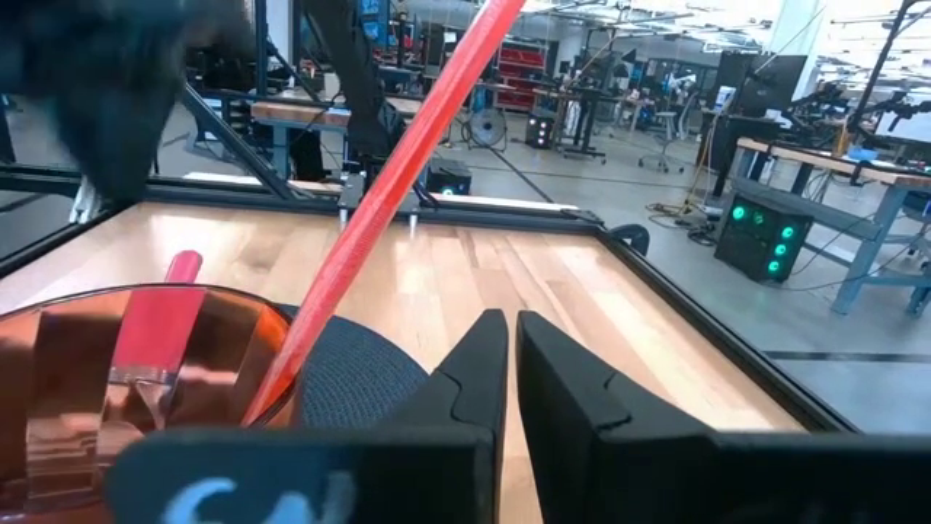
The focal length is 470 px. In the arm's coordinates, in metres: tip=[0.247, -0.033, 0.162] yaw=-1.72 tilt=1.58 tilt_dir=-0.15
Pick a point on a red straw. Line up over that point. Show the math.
Red straw: pixel (409, 162)
Going straight down, the gripper lands: below the picture
Gap right in the picture ≈ -0.027 m
Gap up in the picture ≈ -0.001 m
Picture right, in the arm's axes = (cos(yaw), sin(yaw)) = (cos(-1.72), sin(-1.72)) = (-0.149, -0.989)
Picture up, in the arm's axes = (-sin(yaw), cos(yaw)) = (0.989, -0.149)
Move = gap right × picture right + gap up × picture up = -0.027 × (-0.149, -0.989) + (-0.001) × (0.989, -0.149) = (0.003, 0.027) m
Goal = tip + move = (0.247, -0.033) + (0.003, 0.027) = (0.250, -0.006) m
Distance to move = √(0.003² + 0.027²) = 0.027 m
Lined up before the move (within 0.02 m)? 0.027 ≥ 0.02, so no
